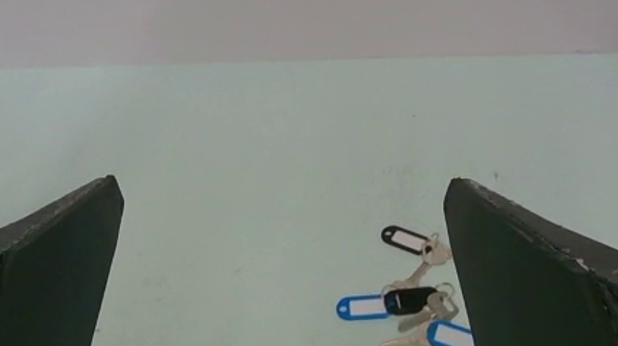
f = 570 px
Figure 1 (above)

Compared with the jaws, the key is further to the right in the image.
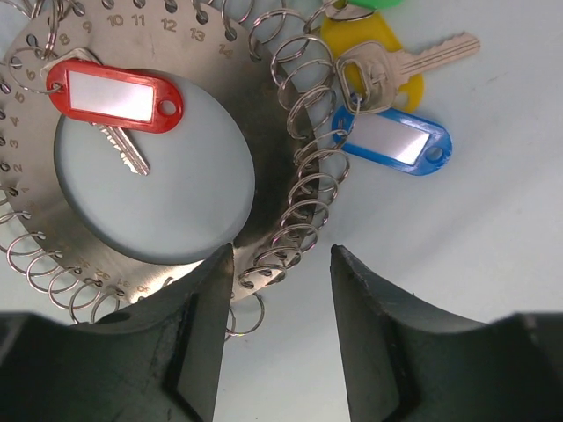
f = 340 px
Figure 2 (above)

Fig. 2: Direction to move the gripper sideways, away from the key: left.
